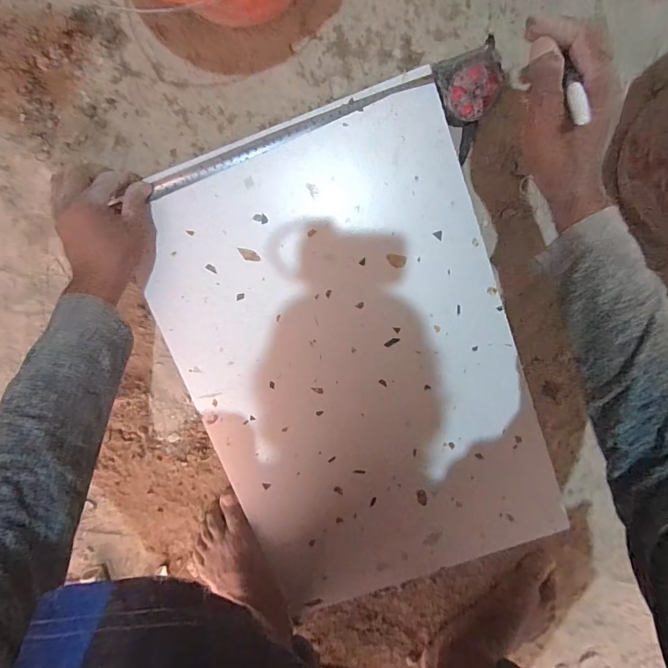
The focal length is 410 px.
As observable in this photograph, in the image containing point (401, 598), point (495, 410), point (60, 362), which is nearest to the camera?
point (60, 362)

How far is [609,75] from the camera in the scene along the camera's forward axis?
0.28 m

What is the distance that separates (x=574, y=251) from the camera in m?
0.34

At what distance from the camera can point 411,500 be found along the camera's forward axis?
561mm

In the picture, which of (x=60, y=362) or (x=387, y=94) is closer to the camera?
(x=60, y=362)

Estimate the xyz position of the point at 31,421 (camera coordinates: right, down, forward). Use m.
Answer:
(-0.248, 0.070, 0.337)

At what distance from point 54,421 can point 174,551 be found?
33.9 centimetres

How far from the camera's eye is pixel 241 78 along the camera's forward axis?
1.455ft

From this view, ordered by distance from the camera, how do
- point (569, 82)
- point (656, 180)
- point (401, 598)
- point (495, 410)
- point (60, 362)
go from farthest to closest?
point (401, 598)
point (495, 410)
point (656, 180)
point (60, 362)
point (569, 82)

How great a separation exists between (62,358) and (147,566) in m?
0.39

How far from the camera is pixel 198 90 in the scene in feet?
1.46

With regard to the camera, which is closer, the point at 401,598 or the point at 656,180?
the point at 656,180

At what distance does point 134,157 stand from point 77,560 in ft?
1.81

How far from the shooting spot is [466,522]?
568 millimetres

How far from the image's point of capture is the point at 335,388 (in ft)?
1.70

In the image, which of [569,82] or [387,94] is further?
[387,94]

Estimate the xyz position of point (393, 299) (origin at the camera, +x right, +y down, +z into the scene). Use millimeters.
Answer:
(70, -43, 487)

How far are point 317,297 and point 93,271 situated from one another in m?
0.23

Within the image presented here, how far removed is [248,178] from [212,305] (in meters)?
0.15

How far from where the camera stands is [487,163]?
1.542ft

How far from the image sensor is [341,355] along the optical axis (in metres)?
0.51

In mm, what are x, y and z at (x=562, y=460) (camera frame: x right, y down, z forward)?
(298, 162, 561)

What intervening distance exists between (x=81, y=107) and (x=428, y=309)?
467 mm
